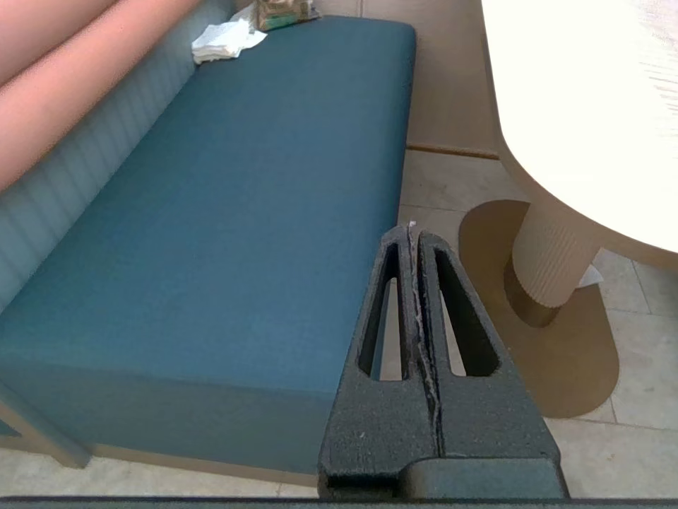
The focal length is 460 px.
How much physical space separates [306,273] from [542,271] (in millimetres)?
655

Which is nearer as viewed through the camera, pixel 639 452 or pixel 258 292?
pixel 258 292

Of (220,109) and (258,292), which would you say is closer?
(258,292)

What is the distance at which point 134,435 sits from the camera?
74.7cm

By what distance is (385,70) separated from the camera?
1092 mm

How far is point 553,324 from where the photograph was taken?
115.6 centimetres

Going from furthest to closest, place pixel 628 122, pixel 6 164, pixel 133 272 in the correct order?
pixel 133 272 → pixel 6 164 → pixel 628 122

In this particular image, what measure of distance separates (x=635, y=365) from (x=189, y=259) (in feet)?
3.68

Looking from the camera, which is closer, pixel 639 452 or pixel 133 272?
pixel 133 272

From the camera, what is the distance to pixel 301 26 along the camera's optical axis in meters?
1.27

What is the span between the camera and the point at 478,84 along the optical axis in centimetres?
151.6

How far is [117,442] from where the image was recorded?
0.79 meters

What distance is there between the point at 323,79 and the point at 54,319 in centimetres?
73.9

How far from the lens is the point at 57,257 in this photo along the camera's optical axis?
2.227ft

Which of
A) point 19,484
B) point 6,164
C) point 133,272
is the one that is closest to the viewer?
point 6,164

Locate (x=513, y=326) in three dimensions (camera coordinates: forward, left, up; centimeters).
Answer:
(115.5, -45.1, -18.5)

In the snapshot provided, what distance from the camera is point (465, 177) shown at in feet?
5.32

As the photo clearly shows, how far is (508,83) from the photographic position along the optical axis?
0.47m

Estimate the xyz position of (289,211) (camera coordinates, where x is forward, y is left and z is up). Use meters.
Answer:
(0.750, 0.078, 0.068)

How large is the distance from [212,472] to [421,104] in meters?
1.31

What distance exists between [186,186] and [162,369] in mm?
348

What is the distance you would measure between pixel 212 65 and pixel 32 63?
1.863 ft

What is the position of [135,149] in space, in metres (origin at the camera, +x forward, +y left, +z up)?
(0.872, 0.370, 0.192)
